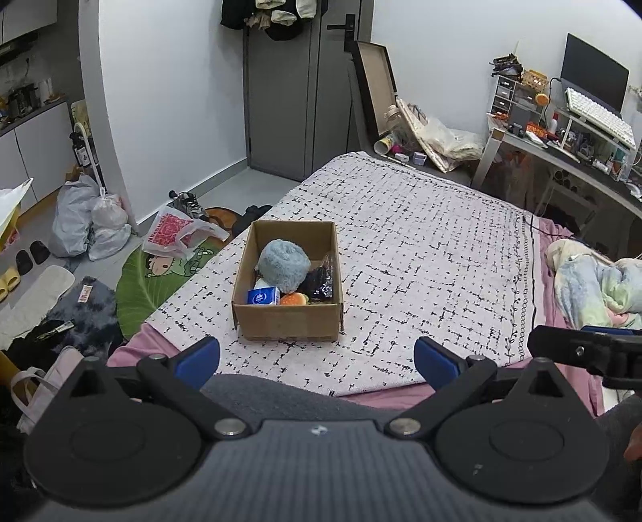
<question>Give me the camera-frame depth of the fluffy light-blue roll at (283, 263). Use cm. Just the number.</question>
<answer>45.9</answer>
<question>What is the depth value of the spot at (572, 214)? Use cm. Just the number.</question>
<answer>97.0</answer>
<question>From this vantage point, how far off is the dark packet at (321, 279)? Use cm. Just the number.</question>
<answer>48.7</answer>
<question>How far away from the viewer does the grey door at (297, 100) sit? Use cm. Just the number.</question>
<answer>144.5</answer>
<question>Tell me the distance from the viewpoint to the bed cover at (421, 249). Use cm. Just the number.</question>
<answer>60.7</answer>
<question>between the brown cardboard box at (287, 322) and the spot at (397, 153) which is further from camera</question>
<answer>spot at (397, 153)</answer>
